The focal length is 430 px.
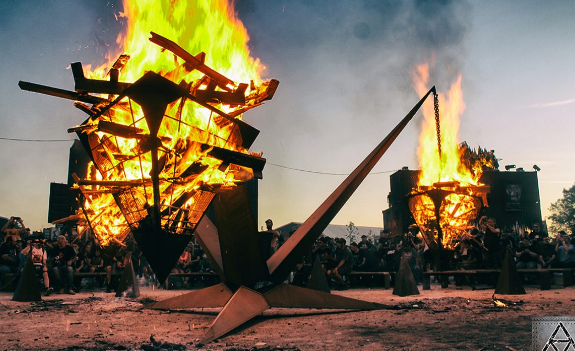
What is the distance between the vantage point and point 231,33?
732 cm

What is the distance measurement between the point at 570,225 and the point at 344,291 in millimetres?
71331

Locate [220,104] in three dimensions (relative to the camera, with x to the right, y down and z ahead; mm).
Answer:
(-980, -1034, 6319)

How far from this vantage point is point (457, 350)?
4953mm

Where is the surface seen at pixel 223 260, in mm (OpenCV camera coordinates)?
(-1271, 1676, 8597)

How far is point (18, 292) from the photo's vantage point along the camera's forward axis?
37.3 feet

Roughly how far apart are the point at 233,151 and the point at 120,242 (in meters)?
2.56

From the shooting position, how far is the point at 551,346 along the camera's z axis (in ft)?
13.2

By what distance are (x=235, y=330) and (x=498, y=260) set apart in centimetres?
1082

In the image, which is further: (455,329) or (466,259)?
(466,259)

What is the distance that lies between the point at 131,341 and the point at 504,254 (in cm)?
1255

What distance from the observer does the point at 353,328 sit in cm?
677

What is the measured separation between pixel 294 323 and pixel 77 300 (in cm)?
709

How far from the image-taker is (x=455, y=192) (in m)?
10.2

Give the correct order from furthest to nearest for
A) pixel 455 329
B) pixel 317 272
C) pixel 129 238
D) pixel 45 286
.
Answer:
pixel 129 238 > pixel 45 286 > pixel 317 272 > pixel 455 329

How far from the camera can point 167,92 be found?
17.8 feet

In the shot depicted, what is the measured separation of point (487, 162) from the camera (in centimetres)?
3532

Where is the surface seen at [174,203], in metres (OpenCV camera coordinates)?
(-1.54, 0.38, 5.93)

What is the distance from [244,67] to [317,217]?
11.1ft

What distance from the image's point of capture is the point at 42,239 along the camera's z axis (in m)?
15.2

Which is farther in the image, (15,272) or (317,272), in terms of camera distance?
(15,272)

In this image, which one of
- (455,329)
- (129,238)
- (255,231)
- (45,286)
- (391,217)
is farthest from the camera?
(391,217)

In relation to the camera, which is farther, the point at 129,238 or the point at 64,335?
the point at 129,238
